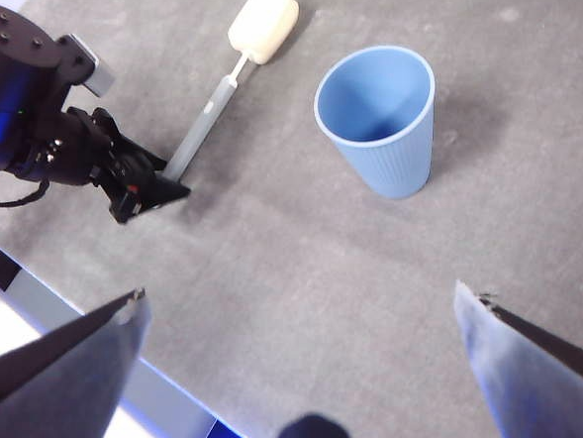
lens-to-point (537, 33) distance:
39 centimeters
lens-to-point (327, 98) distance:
32 centimeters
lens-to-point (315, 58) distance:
47 centimeters
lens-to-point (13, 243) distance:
53 centimeters
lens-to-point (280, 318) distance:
37 centimeters
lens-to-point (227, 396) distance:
37 centimeters
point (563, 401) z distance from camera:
9 centimeters
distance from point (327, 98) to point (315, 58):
18 centimeters
